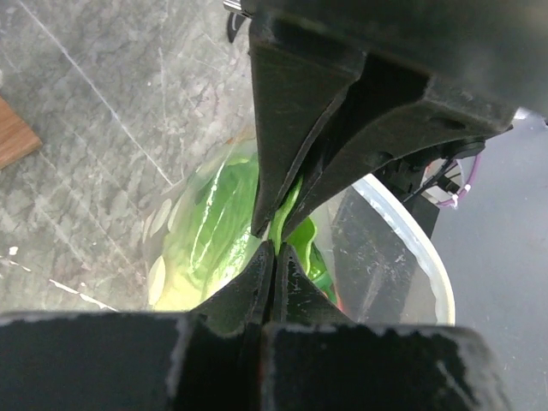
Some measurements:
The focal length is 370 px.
Prompt: How much extra depth does the surface at x=44, y=56 have over the surface at x=201, y=369, in cm?
Response: Roughly 32.6 cm

Prompt: how far past the surface at x=220, y=325 is the surface at x=144, y=26, depth-wise
(in cm)
Response: Roughly 33.8 cm

Prompt: Which is farther from the spot the photo was taken from, the surface at x=118, y=81 or the surface at x=518, y=188?
Response: The surface at x=518, y=188

Prompt: How far would I have to move to get from the surface at x=99, y=74 to the surface at x=518, y=188 in a straight line, in cm?
Response: Roughly 60.2 cm

